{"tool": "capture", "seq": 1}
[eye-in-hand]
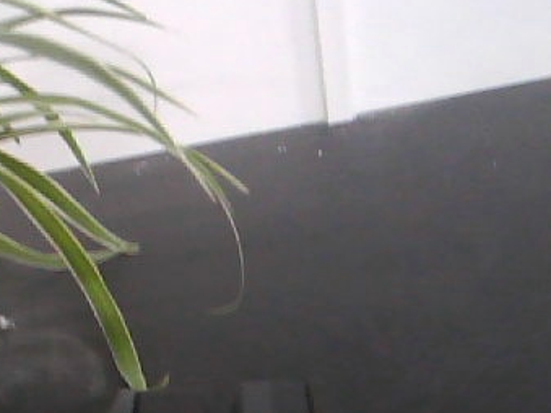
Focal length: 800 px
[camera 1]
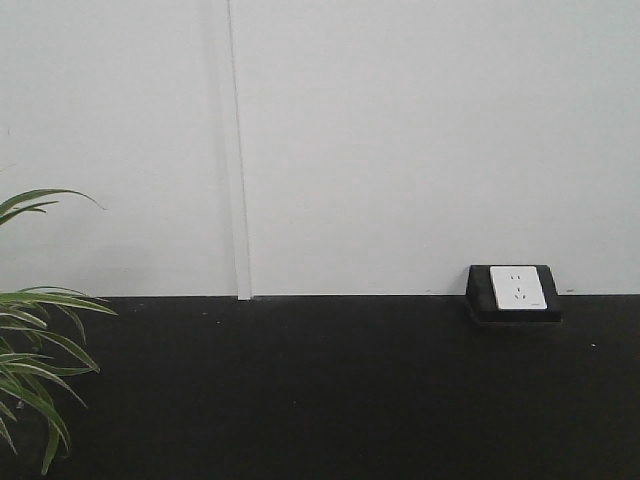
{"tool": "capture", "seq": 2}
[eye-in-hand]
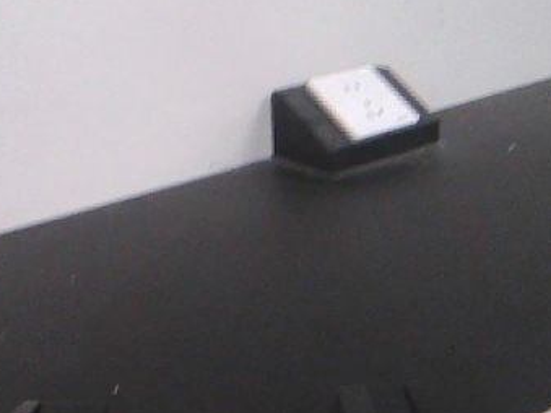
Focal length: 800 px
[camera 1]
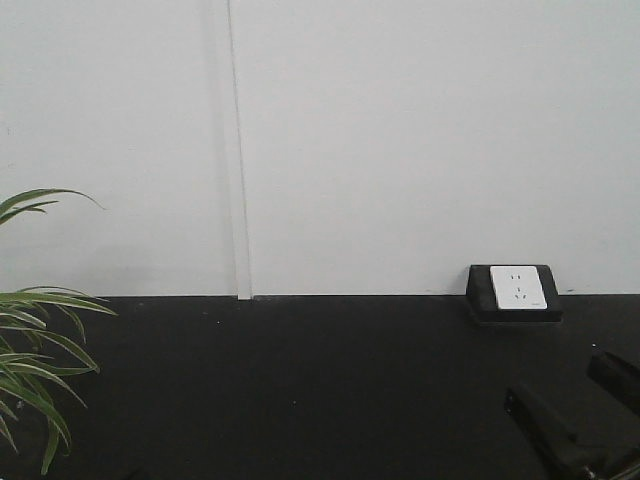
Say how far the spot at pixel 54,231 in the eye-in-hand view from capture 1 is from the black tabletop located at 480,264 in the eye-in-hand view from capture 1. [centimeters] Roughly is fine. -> Estimated: 25 centimetres.
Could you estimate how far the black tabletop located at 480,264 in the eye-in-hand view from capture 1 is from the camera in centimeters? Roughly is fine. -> Its depth is about 49 centimetres.
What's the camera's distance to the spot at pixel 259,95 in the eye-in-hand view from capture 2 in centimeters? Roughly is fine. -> I'd estimate 79 centimetres.
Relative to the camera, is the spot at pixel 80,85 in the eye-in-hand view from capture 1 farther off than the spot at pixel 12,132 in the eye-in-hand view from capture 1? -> yep
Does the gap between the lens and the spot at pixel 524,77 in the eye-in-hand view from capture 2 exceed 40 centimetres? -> yep
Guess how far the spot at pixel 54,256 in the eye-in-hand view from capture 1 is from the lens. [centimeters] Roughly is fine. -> Roughly 55 centimetres.
